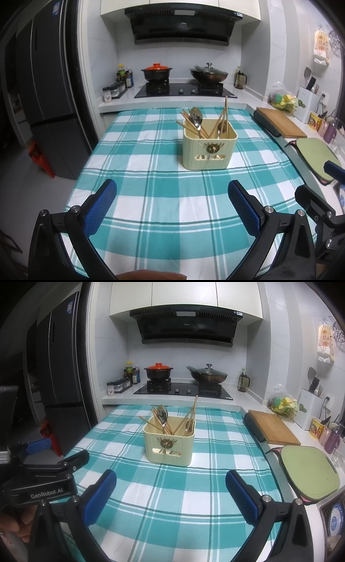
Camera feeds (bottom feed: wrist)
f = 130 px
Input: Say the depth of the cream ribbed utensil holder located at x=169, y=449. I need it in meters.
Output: about 0.406 m
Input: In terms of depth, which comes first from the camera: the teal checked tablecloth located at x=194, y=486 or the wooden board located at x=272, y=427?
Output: the teal checked tablecloth
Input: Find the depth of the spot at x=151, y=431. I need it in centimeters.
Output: about 46.9 cm
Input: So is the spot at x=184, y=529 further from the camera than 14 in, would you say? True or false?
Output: false
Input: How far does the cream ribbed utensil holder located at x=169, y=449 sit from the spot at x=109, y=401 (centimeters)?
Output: about 73.9 cm
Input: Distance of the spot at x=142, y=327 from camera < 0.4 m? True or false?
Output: false
